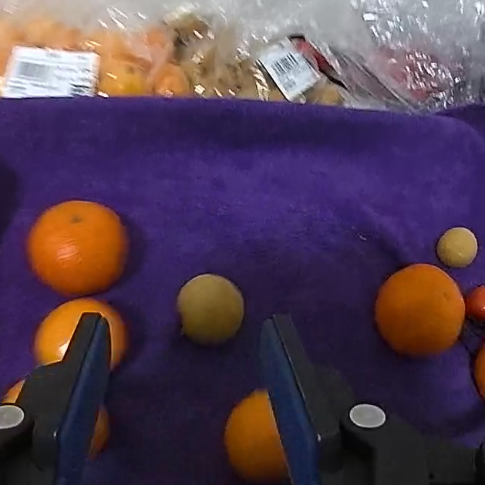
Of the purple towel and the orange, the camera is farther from the purple towel.
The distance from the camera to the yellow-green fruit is 18.5 centimetres.
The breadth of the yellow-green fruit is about 2.7 centimetres.
